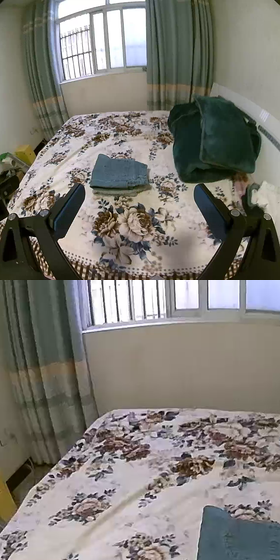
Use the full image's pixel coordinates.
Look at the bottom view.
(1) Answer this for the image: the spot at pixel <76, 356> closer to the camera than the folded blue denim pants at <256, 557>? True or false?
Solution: false
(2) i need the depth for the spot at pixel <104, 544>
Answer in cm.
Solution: It's about 83.3 cm away.
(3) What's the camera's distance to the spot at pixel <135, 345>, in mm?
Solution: Maybe 1841 mm.
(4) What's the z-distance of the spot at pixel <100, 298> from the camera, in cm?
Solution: Maybe 204.0 cm.
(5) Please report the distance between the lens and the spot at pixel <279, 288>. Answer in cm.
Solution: That's 156.1 cm.
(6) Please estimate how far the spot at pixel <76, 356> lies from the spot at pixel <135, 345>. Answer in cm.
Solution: Around 37.8 cm.
